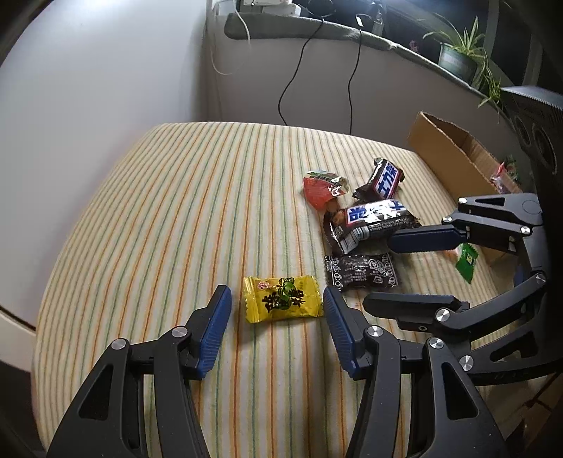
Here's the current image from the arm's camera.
What distance is pixel (x=419, y=220) from the camera at? Reply in plain English.
I'd say 181 mm.
What's the range from the camera to pixel (x=382, y=99)? Reply in plain English.
I'd estimate 467 mm.
What depth would a depth sensor at the camera report for pixel (x=300, y=196)? Reply in plain English.
180 mm from the camera.
Is pixel (x=180, y=299) in excess of 170 mm from the lens?
no
Find the distance between pixel (x=237, y=120) and the camera. Reply in plain English.
The camera is 537 mm from pixel (x=237, y=120).
Distance of pixel (x=228, y=233) from the lens? Reply in plain English.
Somewhere near 148 mm.
